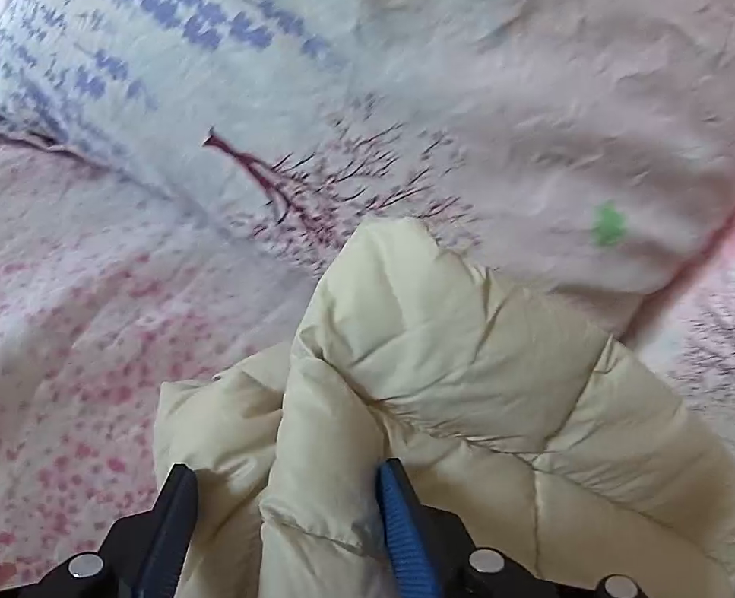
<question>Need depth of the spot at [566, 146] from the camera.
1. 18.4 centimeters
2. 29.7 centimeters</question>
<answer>1</answer>
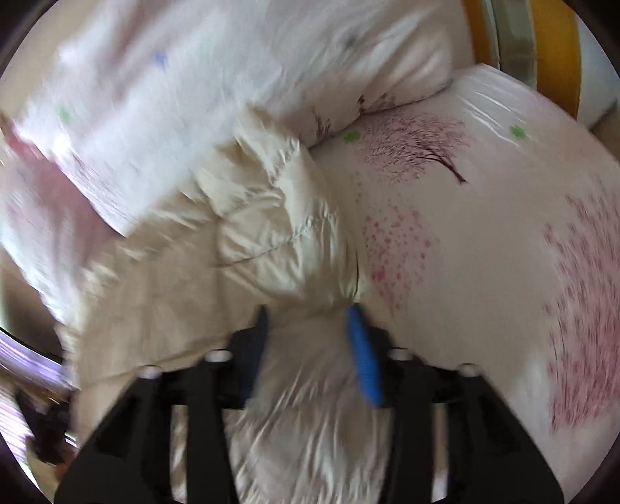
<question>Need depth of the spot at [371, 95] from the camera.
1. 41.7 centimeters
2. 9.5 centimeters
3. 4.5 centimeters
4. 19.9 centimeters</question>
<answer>4</answer>
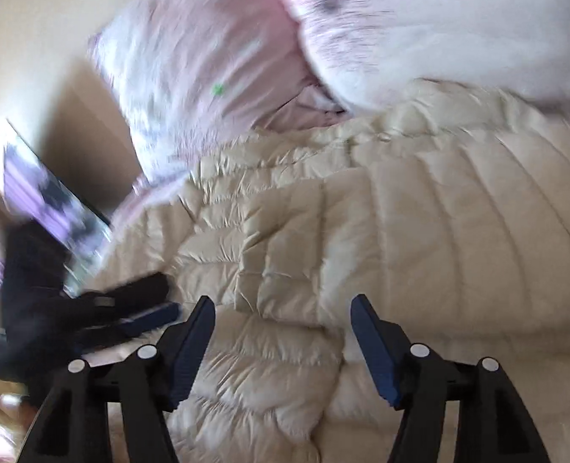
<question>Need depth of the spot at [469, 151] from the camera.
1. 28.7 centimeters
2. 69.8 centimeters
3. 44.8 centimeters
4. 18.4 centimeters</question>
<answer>4</answer>
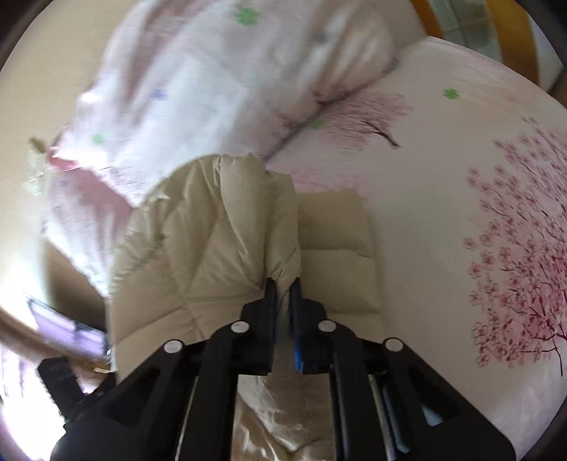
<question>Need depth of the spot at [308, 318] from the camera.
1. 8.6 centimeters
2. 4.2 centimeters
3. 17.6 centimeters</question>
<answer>1</answer>
